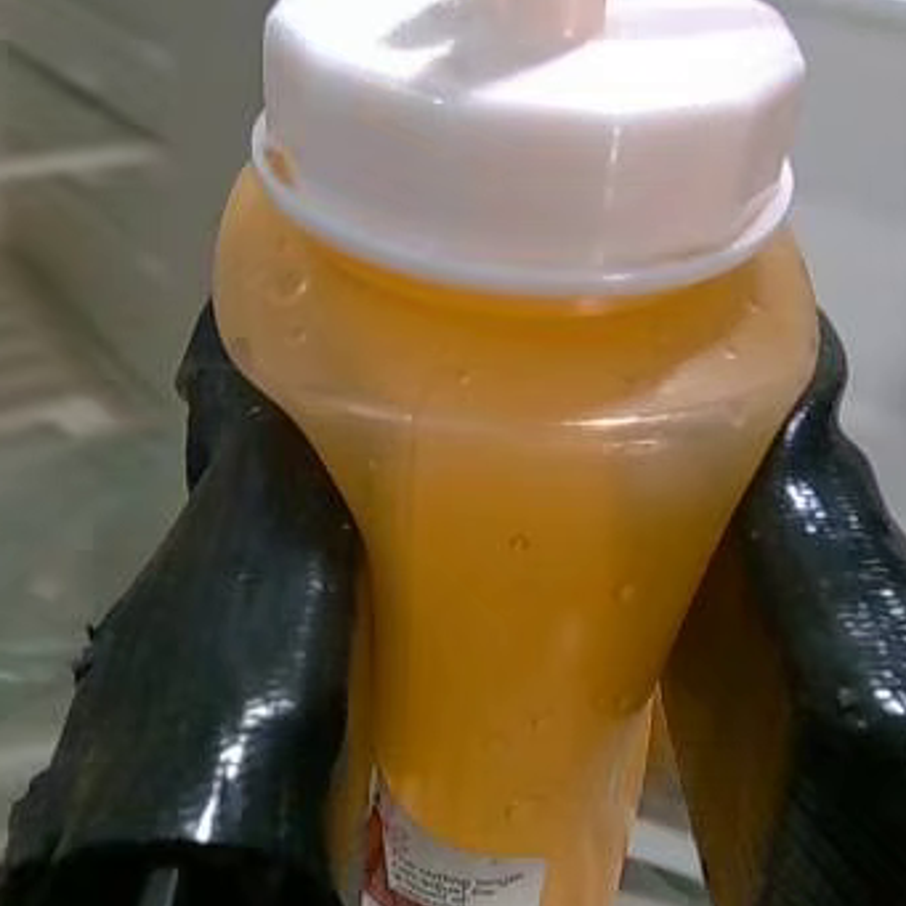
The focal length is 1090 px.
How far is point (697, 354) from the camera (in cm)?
6.4
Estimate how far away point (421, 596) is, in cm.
6.9
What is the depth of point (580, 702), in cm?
7.7
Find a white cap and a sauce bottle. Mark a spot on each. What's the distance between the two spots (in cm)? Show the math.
White cap: pixel (535, 112), depth ≈ 5.7 cm
Sauce bottle: pixel (514, 282), depth ≈ 5.9 cm
Offset in the image plane ≈ 0.9 cm
Depth offset = 5.9 - 5.7 = 0.2 cm
Straight-line distance = √(offset in the image plane² + depth offset²) = √(0.9² + 0.2²) = 0.9 cm
